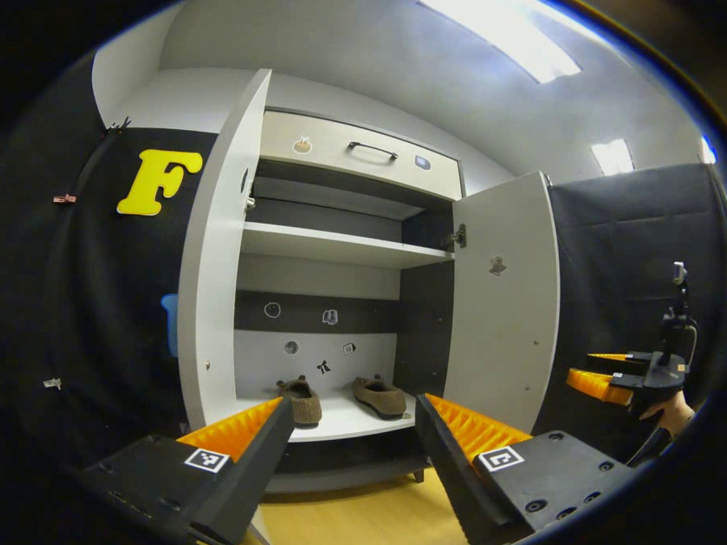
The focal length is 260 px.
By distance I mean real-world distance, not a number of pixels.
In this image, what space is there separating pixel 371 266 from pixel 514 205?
47.6 cm

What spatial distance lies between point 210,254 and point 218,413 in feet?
0.601

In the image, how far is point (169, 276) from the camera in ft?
2.289

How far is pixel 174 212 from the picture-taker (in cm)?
72.6

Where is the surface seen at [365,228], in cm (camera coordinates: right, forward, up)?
(0.7, 83.9, 16.6)

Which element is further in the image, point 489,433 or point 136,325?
point 136,325

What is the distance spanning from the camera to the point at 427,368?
64.5cm

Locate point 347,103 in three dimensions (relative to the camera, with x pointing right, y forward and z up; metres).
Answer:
(-0.119, 1.806, 1.680)

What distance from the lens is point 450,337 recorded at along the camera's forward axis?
0.588 metres

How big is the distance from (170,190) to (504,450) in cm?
109.4

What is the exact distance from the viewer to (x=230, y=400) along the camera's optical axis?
0.306 metres

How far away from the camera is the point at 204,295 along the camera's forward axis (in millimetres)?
181

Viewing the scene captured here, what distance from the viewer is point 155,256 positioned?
674mm

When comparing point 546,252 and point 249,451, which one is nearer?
point 249,451

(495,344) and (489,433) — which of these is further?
(495,344)

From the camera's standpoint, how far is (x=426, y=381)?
0.642 metres

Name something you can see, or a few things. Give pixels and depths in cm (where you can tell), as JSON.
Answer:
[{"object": "shoe cabinet", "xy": [330, 250], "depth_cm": 61.3}, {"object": "wooden floor", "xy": [363, 525]}, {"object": "white bottom shelf", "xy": [347, 424], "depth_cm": 49.8}, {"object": "drawer", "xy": [359, 155], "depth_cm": 53.9}]

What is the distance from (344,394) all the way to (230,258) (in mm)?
589
